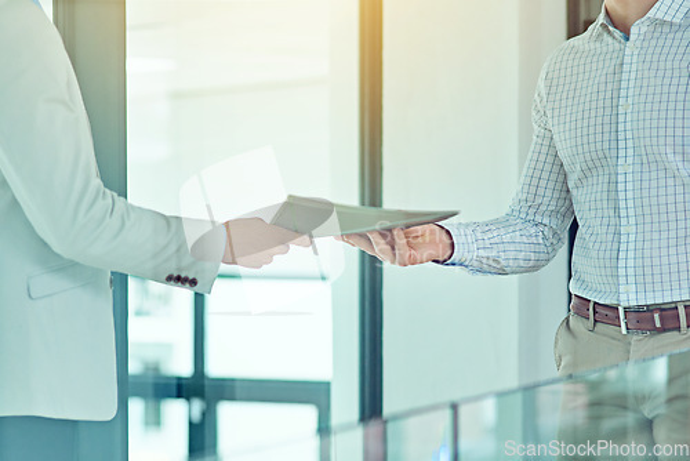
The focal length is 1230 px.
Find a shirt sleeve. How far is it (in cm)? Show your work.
Position in the image: (523, 216)
Opposite edges: (493, 273), (545, 66)
Size in pixels = √((545 − 493)² + (273 − 66)²) = 213 px
Actual size ≈ 33.0 cm
Depth = focal length × actual size / size in pixels = 1230 × 33.0 / 213 = 190.6 cm
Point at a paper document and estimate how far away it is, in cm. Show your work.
Position in the image: (345, 217)
Opposite edges: (265, 216), (456, 214)
Size in pixels = √((456 − 265)² + (216 − 214)²) = 191 px
Actual size ≈ 29.8 cm
Depth = focal length × actual size / size in pixels = 1230 × 29.8 / 191 = 191.9 cm
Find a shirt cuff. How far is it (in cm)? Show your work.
Position in the image: (460, 244)
Opposite edges: (458, 224), (462, 265)
Size in pixels = √((462 − 458)² + (265 − 224)²) = 41 px
Actual size ≈ 6.3 cm
Depth = focal length × actual size / size in pixels = 1230 × 6.3 / 41 = 189.0 cm
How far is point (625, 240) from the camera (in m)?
1.76
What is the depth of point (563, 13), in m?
2.23
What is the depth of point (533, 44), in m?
2.24
